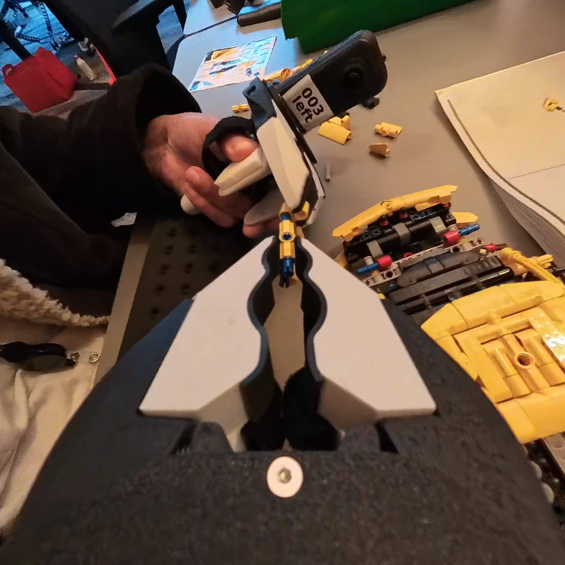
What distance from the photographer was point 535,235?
0.206 m

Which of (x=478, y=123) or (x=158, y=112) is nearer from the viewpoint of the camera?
(x=478, y=123)

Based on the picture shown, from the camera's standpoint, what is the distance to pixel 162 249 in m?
0.282

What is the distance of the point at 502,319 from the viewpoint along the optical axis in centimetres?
13.8

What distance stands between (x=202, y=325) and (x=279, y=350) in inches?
6.04

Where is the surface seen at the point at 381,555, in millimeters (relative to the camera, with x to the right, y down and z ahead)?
(14, 38, 42)

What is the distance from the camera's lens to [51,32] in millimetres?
3119

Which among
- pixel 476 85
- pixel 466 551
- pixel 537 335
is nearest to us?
pixel 466 551

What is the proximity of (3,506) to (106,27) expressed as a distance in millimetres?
1133

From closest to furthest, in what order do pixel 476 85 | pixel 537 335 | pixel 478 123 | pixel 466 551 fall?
pixel 466 551 < pixel 537 335 < pixel 478 123 < pixel 476 85

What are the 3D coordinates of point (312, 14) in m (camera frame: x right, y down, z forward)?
(0.039, -0.353, 0.376)

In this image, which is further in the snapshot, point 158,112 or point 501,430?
point 158,112

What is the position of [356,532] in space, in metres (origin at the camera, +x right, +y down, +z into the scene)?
(0.011, 0.037, 0.044)

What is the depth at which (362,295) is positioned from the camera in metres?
0.096

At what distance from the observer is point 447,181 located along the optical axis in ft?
0.849

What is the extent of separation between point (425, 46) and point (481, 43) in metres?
0.061

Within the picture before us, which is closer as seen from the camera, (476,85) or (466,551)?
(466,551)

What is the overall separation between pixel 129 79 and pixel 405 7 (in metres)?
0.363

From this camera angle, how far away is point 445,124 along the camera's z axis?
288 millimetres

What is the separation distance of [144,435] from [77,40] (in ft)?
13.802

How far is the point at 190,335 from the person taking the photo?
8.3 centimetres

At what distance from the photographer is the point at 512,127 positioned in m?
0.258

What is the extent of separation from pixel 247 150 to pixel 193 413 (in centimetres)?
16.4
